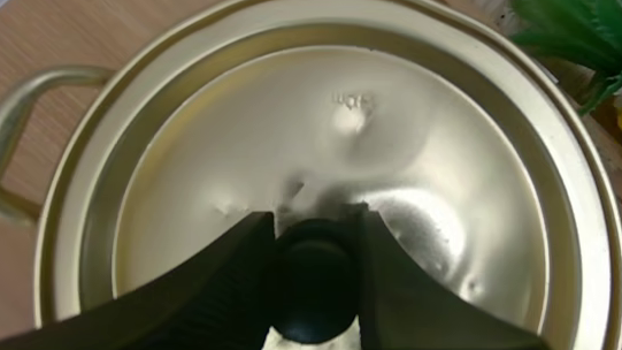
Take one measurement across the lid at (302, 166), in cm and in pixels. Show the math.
True size: about 16.4 cm
Endpoints: (75, 135), (614, 209)
Apparent size = sqrt((614 - 75)^2 + (209 - 135)^2) = 544 px
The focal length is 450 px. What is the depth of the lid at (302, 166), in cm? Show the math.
Distance = focal length * true size / apparent size = 450 * 16.4 / 544 = 13.6 cm
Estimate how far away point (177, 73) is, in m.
0.136
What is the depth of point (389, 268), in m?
0.092
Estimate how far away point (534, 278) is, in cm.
13.9
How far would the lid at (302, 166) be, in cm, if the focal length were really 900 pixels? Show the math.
Distance = focal length * true size / apparent size = 900 * 16.4 / 544 = 27.1 cm
